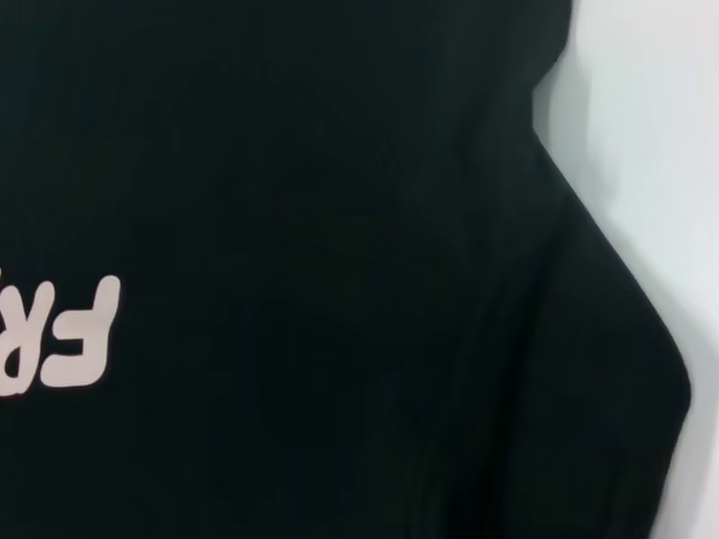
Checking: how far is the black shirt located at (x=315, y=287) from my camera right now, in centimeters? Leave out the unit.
26.7
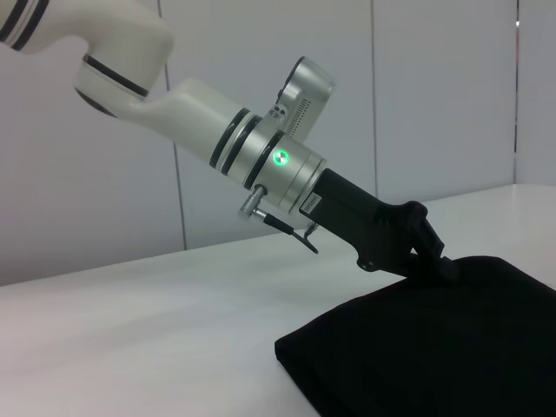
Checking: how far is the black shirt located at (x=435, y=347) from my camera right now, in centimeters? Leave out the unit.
41.8
